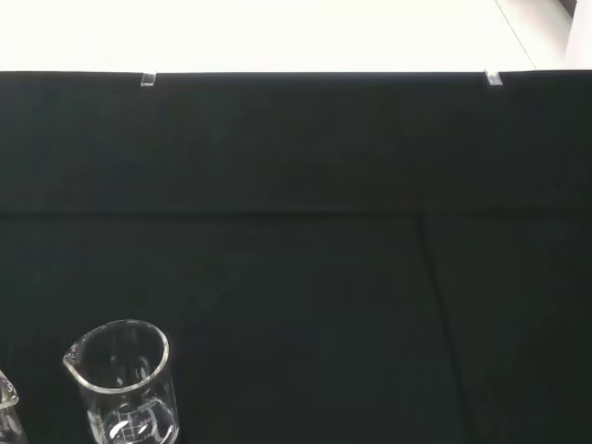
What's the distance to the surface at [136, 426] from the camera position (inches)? 20.9 inches.
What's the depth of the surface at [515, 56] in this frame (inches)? 95.1 inches.
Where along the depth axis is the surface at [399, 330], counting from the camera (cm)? 66.7 centimeters.
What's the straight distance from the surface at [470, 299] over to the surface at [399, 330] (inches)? 3.3 inches.
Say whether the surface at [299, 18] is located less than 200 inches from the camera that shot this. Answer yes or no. Yes.
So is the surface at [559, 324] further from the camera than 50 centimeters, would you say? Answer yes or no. Yes.
